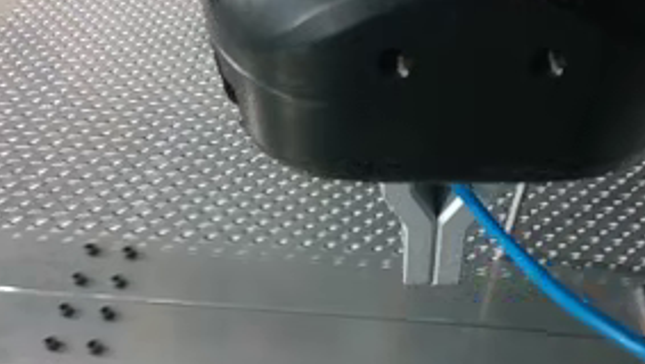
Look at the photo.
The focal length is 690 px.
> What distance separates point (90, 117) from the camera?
The picture puts point (90, 117) at a depth of 0.699 m.
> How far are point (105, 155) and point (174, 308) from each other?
The straight-line distance between point (105, 155) and point (174, 308) is 0.194 m.
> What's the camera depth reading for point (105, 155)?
The estimated depth of point (105, 155) from the camera is 0.659 m.
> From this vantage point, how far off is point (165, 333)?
Point (165, 333) sits 0.515 m from the camera.
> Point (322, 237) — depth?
The z-distance from the camera to point (322, 237) is 0.587 m.
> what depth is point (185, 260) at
The distance between the lens and point (185, 260) is 0.567 m.
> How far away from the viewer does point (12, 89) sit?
Point (12, 89) sits 0.727 m from the camera.
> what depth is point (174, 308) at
Looking through the camera, point (174, 308) is about 0.531 m away.
